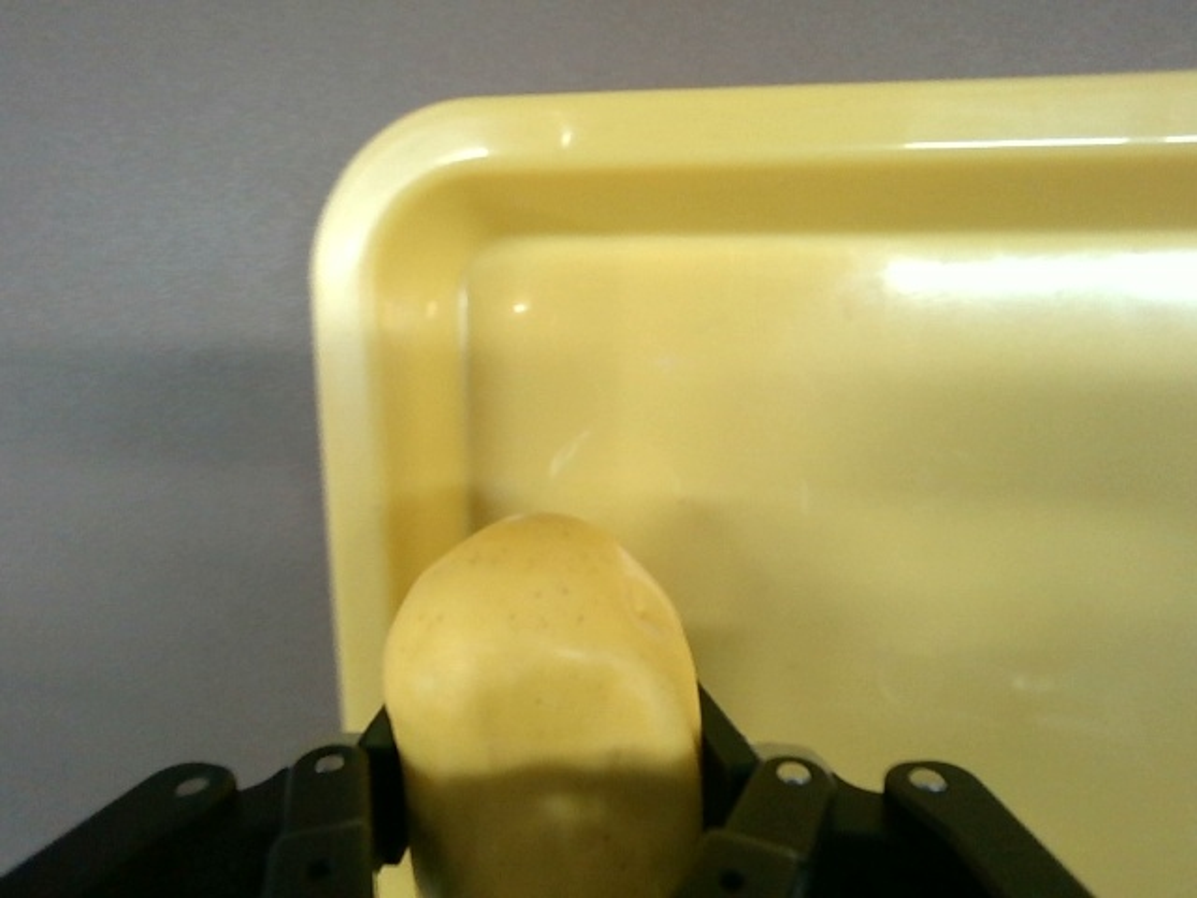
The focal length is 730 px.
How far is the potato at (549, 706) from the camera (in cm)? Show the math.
Physical span ~ 5.4 cm
Endpoints: (386, 706), (698, 706)
Span in pixels = 698 - 386 = 312 px
Depth = focal length * physical span / span in pixels = 730 * 5.4 / 312 = 12.6 cm
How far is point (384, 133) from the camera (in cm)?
15.8
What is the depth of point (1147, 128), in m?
0.141
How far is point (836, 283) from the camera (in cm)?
17.4
